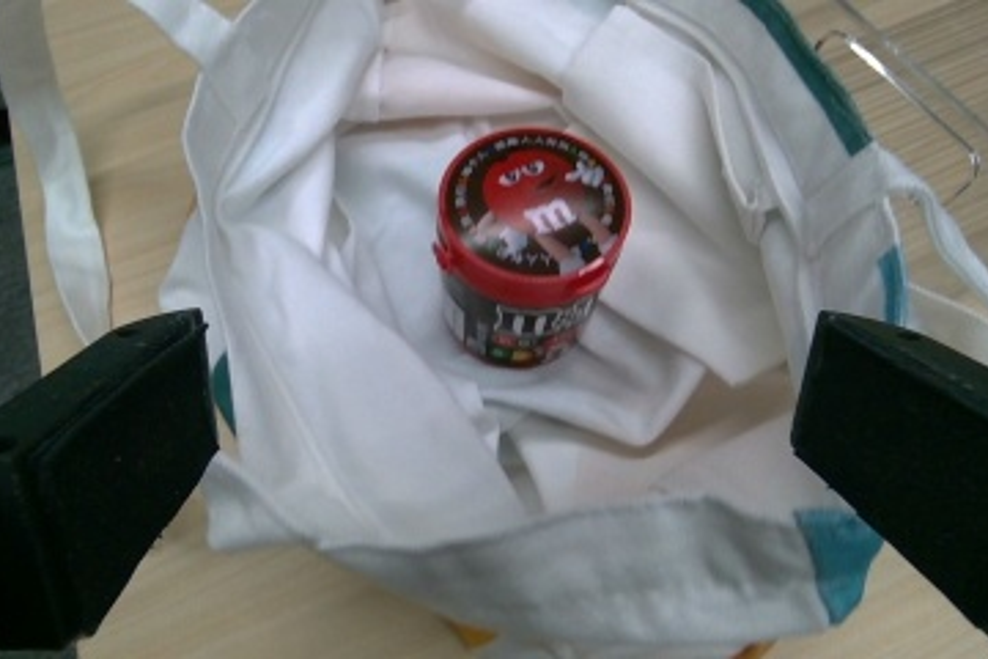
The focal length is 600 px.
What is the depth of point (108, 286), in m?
0.281
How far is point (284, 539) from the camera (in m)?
0.151
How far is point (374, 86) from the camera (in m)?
0.286
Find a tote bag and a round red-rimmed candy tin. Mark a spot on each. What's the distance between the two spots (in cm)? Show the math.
Tote bag: at (462, 451), depth ≈ 18.8 cm
Round red-rimmed candy tin: at (536, 201), depth ≈ 19.4 cm
Offset in the image plane ≈ 8.4 cm
Depth offset = 19.4 - 18.8 = 0.6 cm
Distance = sqrt(offset in the image plane^2 + depth offset^2) = sqrt(8.4^2 + 0.6^2) = 8.4 cm
